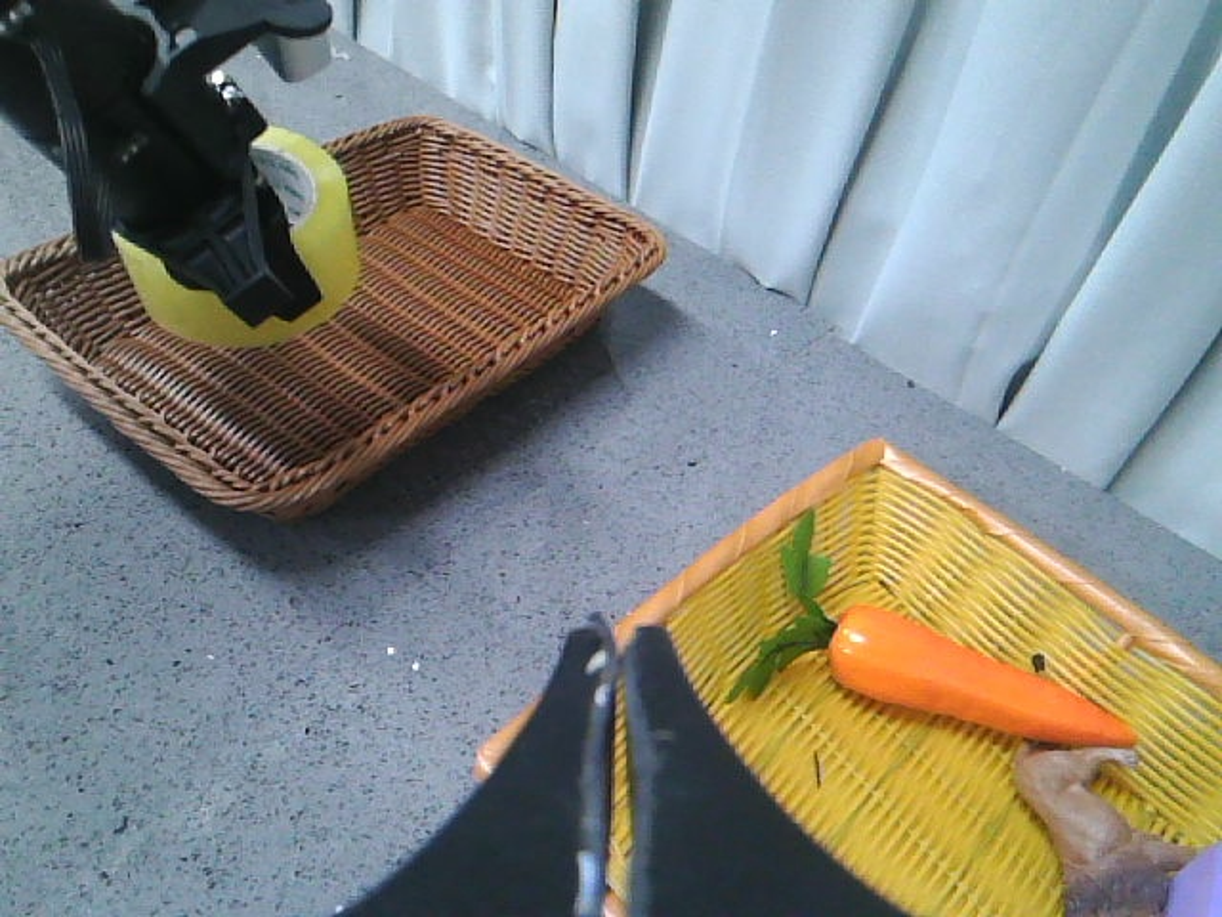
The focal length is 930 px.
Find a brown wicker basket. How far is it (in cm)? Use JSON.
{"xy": [493, 258], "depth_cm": 66.4}
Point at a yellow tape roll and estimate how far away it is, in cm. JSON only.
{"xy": [308, 180], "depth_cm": 45.0}
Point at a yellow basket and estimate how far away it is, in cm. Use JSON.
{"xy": [905, 793], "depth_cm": 42.0}
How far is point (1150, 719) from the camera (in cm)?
42.7
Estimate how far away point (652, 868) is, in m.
0.07
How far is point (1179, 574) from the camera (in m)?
0.56
